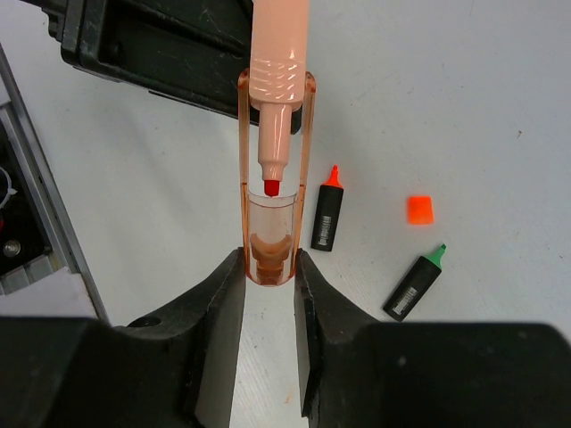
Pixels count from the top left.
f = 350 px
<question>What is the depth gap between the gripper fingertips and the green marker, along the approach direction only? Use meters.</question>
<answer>approximately 0.113 m</answer>
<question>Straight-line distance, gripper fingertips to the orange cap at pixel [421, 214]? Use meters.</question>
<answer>approximately 0.292 m</answer>
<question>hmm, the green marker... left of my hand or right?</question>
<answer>right</answer>
